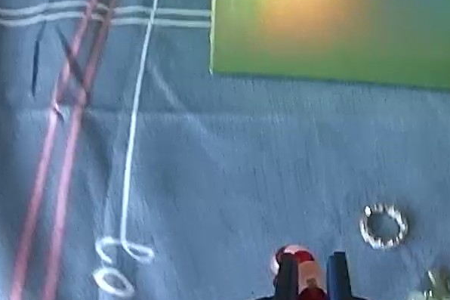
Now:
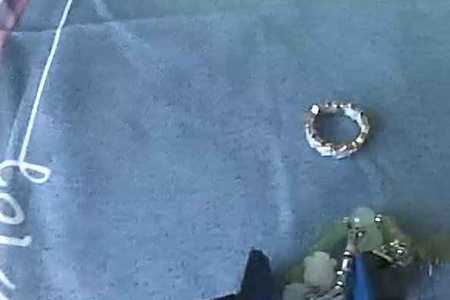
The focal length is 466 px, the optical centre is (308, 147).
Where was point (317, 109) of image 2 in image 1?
[369, 210]
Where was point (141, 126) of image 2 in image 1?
[229, 216]
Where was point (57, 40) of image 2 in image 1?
[134, 124]
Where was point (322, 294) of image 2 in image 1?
out of view
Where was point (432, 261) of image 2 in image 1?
out of view
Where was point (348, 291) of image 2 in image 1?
out of view
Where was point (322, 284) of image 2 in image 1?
out of view
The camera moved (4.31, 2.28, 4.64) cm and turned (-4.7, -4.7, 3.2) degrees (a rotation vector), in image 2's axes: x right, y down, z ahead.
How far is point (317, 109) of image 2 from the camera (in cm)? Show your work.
In image 1: (369, 210)
Lens distortion: small
Corrected for the turn = (369, 210) rotated by (4.7, 4.7, -3.2) degrees = (410, 167)
Disparity in x = 410 - 317 = 93 px
Pixels from centre = 410 - 308 = 102 px
Depth = (focal length * move right - pixels from centre * move ahead) / disparity = (466 * 4.31 - 102 * 4.64) / 93 = (2008.46 - 473.28) / 93 = 1535.18 / 93 = 16.5 cm
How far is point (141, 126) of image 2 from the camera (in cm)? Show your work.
In image 1: (229, 216)
Lens distortion: too large to triangulate
Depth by eye: about 16.0 cm
